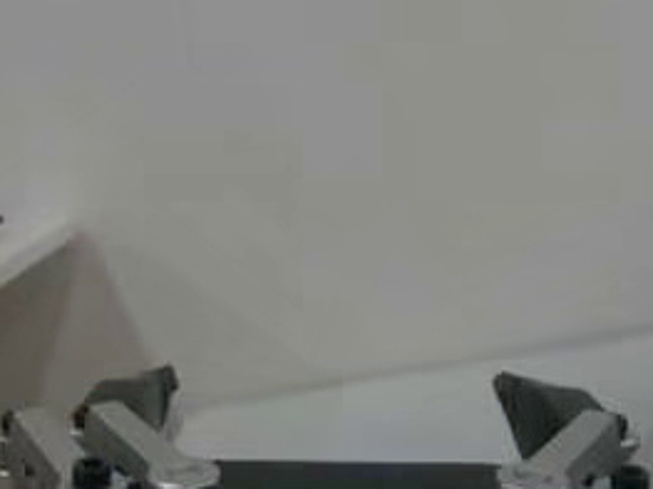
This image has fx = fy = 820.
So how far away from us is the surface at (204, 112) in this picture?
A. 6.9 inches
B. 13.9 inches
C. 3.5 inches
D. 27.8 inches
D. 27.8 inches
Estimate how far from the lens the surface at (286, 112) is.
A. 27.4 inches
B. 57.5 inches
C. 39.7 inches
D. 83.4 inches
A. 27.4 inches
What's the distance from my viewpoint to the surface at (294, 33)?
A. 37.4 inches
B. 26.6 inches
B. 26.6 inches
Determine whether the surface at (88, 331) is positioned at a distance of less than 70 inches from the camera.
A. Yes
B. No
A. Yes
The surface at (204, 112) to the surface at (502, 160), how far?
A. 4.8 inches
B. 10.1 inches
B. 10.1 inches
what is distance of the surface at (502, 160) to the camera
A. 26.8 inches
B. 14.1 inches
A. 26.8 inches
